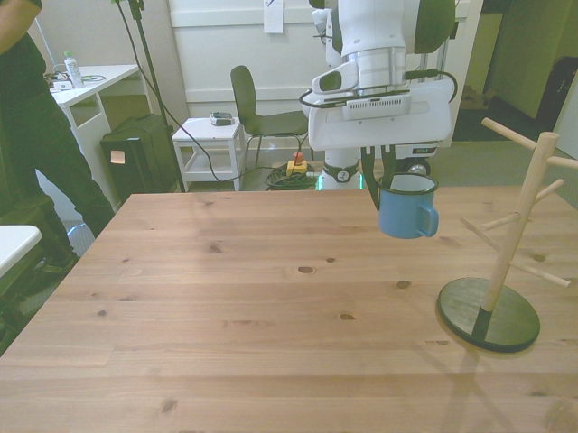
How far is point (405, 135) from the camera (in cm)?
49.8
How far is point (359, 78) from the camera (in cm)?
46.8
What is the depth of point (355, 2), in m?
0.443
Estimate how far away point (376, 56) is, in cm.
45.3
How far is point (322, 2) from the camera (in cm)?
85.1
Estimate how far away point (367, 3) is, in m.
0.437
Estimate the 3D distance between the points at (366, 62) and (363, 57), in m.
0.008
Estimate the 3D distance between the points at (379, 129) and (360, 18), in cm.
14.3
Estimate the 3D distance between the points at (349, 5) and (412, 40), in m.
0.131
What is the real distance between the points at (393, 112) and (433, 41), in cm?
13.5
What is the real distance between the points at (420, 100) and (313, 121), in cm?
14.8
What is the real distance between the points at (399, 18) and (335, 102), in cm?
12.8
